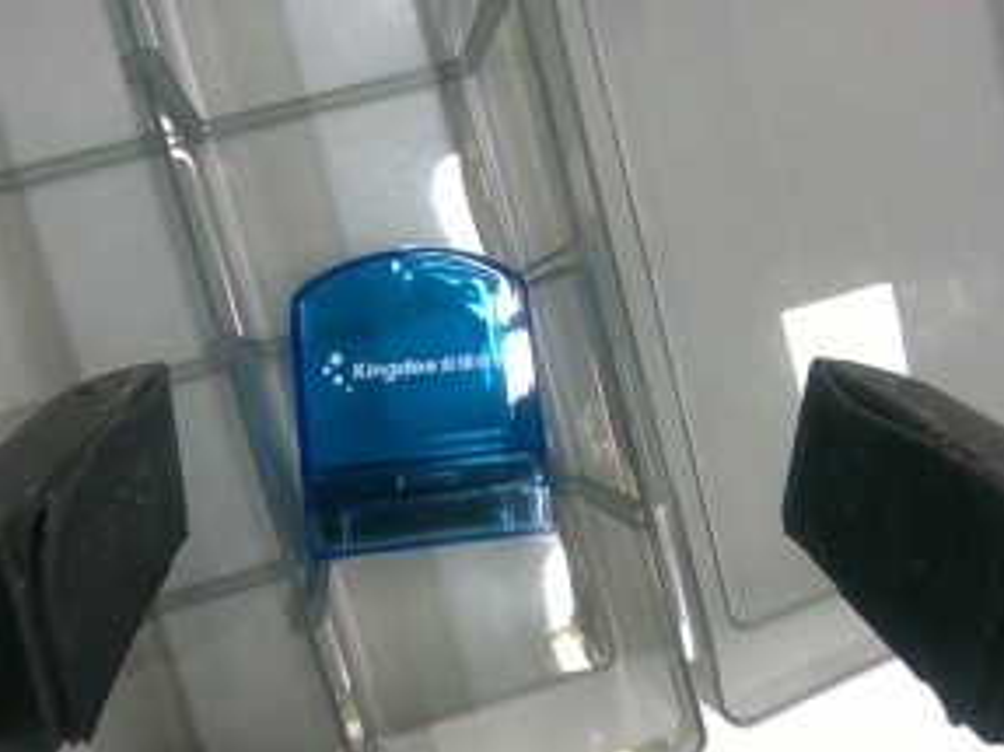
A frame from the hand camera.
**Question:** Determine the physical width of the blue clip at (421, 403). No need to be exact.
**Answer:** about 5 cm

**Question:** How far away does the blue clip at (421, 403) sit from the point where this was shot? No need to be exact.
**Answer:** about 15 cm

